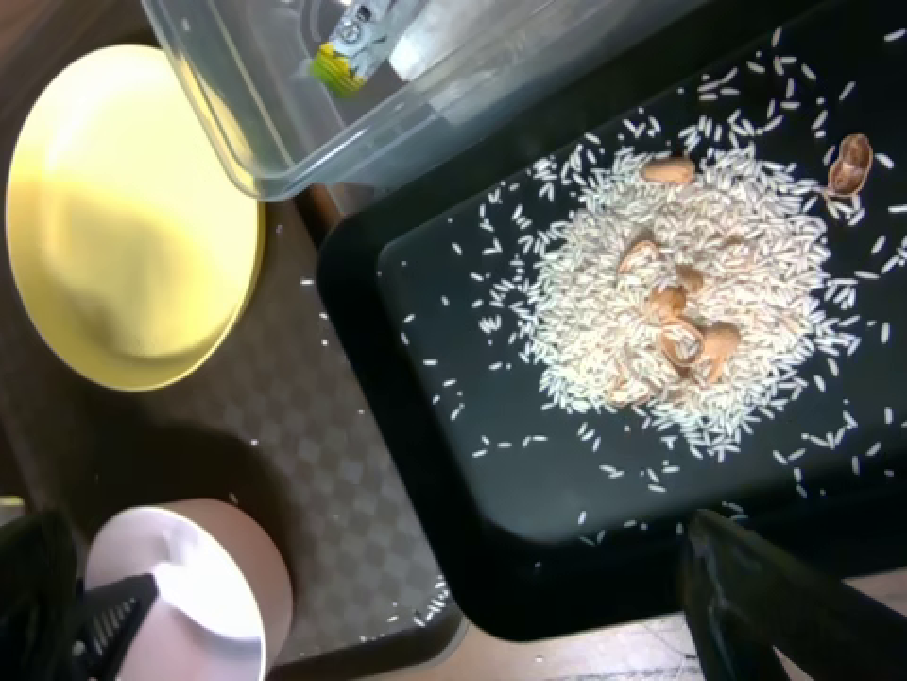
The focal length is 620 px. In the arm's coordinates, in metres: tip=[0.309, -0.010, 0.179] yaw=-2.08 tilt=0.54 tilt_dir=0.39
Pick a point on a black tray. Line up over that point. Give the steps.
Black tray: at (545, 585)
Spot straight below the gripper: (552, 380)
Offset right in the image: about 0.001 m
Offset up in the image: about -0.090 m
Image right, in the arm's axes = (cos(yaw), sin(yaw)) = (cos(-2.08), sin(-2.08)) = (-0.487, -0.873)
Image up, in the arm's axes = (-sin(yaw), cos(yaw)) = (0.873, -0.487)
Move = offset right * image right + offset up * image up = 0.001 * (-0.487, -0.873) + (-0.090) * (0.873, -0.487) = (-0.079, 0.043) m
New position = tip + move = (0.309, -0.010) + (-0.079, 0.043) = (0.230, 0.033) m
Distance to move = sqrt((-0.079)^2 + 0.043^2) = 0.090 m
Lined up before the move (within 0.02 m)? 0.090 >= 0.02, so no
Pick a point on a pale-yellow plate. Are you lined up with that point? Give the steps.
Pale-yellow plate: at (133, 224)
Spot straight below the gripper: (552, 380)
Offset right in the image: about -0.235 m
Offset up in the image: about 0.073 m
Image right, in the arm's axes = (cos(yaw), sin(yaw)) = (cos(-2.08), sin(-2.08)) = (-0.487, -0.873)
Image up, in the arm's axes = (-sin(yaw), cos(yaw)) = (0.873, -0.487)
Move = offset right * image right + offset up * image up = -0.235 * (-0.487, -0.873) + 0.073 * (0.873, -0.487) = (0.178, 0.170) m
New position = tip + move = (0.309, -0.010) + (0.178, 0.170) = (0.487, 0.160) m
Distance to move = sqrt(0.178^2 + 0.170^2) = 0.246 m
Lined up (within 0.02 m)? 0.246 >= 0.02, so no
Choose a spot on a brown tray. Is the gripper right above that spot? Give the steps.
Brown tray: at (257, 432)
Spot straight below the gripper: (552, 380)
Offset right in the image: about -0.153 m
Offset up in the image: about -0.041 m
Image right, in the arm's axes = (cos(yaw), sin(yaw)) = (cos(-2.08), sin(-2.08)) = (-0.487, -0.873)
Image up, in the arm's axes = (-sin(yaw), cos(yaw)) = (0.873, -0.487)
Move = offset right * image right + offset up * image up = -0.153 * (-0.487, -0.873) + (-0.041) * (0.873, -0.487) = (0.039, 0.154) m
New position = tip + move = (0.309, -0.010) + (0.039, 0.154) = (0.348, 0.144) m
Distance to move = sqrt(0.039^2 + 0.154^2) = 0.159 m
Lined up (within 0.02 m)? 0.159 >= 0.02, so no
